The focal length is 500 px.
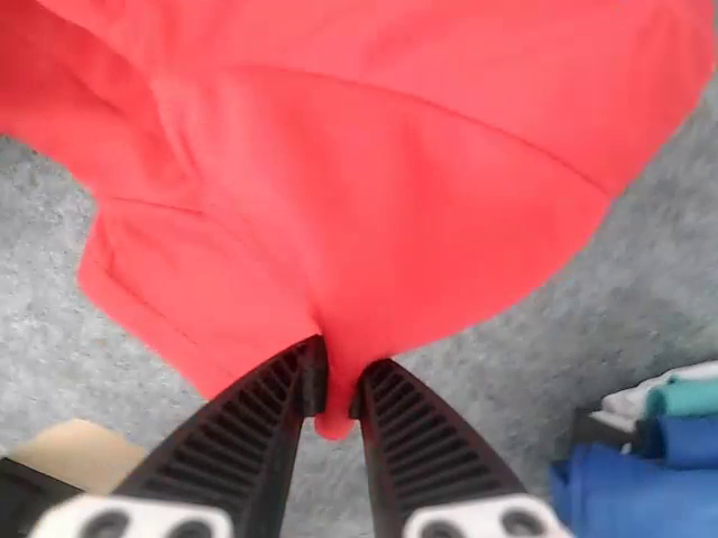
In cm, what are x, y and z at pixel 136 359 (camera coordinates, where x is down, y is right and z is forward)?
(4.2, -11.0, 23.9)

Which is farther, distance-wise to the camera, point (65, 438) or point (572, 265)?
point (65, 438)

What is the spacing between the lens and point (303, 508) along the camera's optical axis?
0.893 ft

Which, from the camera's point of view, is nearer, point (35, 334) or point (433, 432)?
point (433, 432)

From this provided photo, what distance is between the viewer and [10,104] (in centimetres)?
18.4

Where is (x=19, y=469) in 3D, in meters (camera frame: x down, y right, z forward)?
(0.106, -0.185, 0.267)

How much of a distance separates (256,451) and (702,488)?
170 millimetres

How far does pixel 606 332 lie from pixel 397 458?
0.177 meters

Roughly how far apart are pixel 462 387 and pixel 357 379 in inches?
5.16

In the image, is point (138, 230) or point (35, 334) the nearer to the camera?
point (138, 230)

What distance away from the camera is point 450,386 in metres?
0.246

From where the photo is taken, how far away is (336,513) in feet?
0.901

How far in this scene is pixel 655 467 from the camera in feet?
0.627

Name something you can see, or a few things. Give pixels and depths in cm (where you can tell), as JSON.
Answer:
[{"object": "blue shirt", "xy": [640, 476], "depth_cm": 19.6}, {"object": "red shirt", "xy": [359, 202]}]

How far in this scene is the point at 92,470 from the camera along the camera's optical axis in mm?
268

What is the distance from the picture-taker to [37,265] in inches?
8.80

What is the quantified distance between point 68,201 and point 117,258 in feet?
0.117

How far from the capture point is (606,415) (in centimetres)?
24.2
